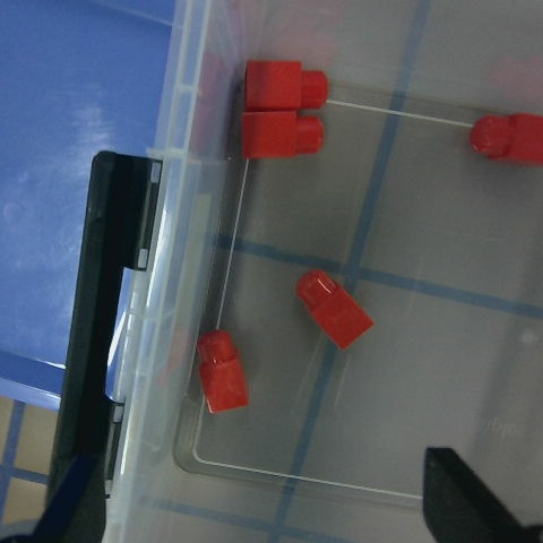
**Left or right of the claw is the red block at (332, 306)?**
right

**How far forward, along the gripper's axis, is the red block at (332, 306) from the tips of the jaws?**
0.211 m

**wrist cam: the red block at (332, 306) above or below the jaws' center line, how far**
up: 0.012 m

